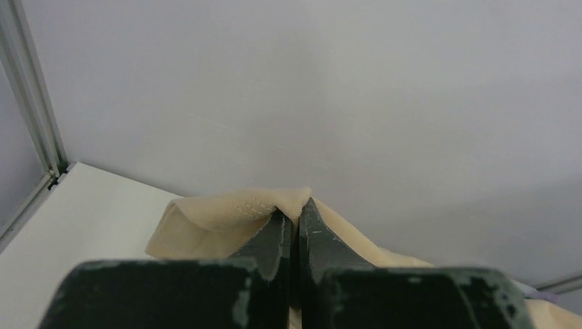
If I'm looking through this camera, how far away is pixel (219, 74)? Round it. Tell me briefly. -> 45 cm or so.
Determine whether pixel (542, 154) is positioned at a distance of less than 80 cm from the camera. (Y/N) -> Y
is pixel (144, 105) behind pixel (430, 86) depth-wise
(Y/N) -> Y
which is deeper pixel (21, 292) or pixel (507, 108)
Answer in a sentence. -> Pixel (21, 292) sits farther back.
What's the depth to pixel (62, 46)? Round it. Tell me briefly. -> 45 cm, roughly.
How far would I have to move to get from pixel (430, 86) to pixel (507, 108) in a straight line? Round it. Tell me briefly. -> About 12 cm.
